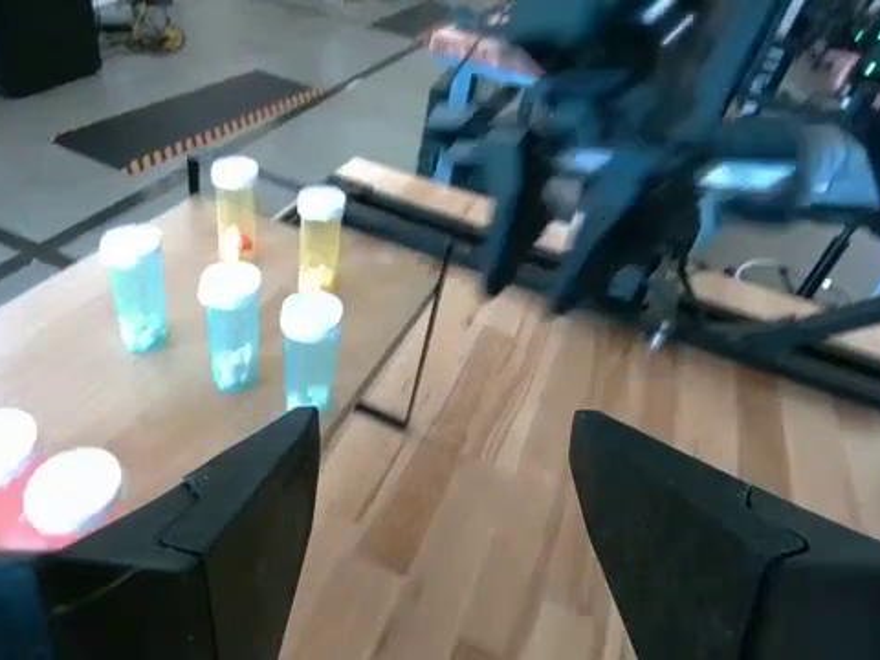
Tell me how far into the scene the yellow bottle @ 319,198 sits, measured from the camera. 0.336 metres.
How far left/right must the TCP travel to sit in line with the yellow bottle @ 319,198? 0.058 metres left.
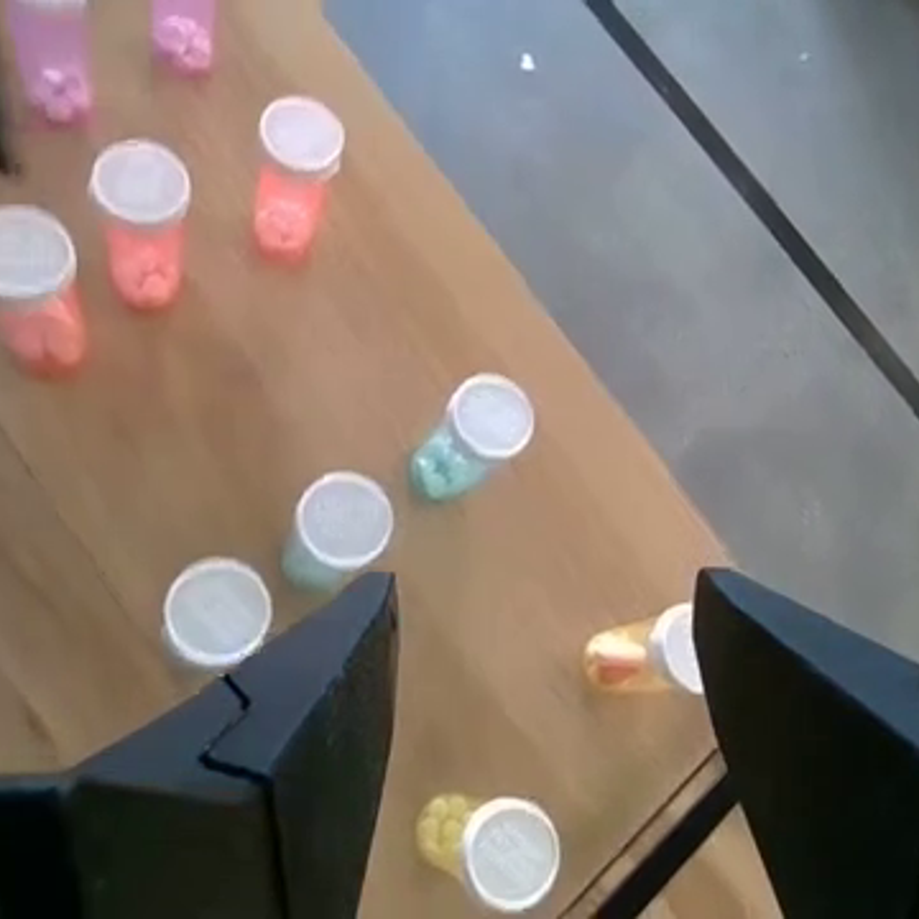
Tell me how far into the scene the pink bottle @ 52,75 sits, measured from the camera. 0.283 metres.
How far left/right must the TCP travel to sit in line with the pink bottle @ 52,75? 0.159 metres left.
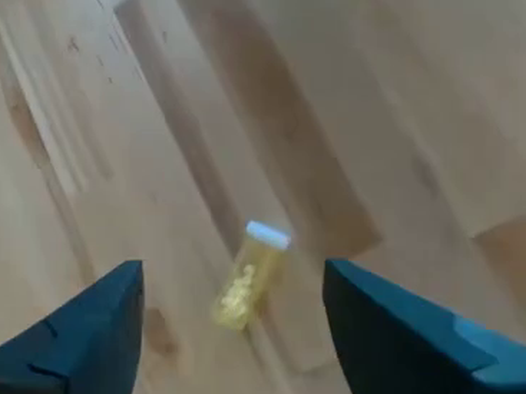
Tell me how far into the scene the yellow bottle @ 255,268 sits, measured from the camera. 0.294 metres.
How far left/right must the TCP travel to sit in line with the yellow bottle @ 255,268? 0.026 metres right.
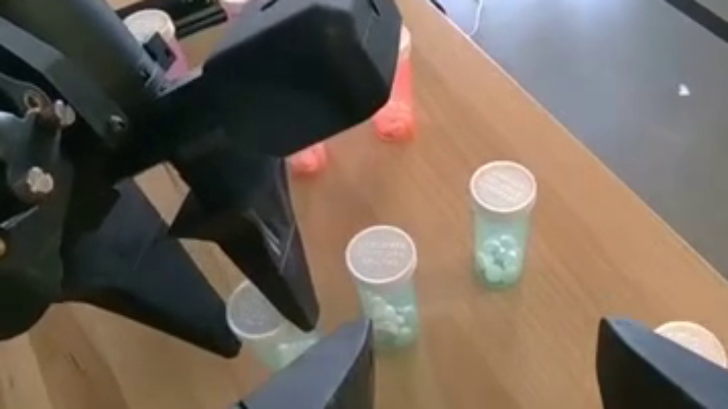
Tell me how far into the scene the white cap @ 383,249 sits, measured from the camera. 0.250 metres.
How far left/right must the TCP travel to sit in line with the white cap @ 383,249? 0.030 metres left.
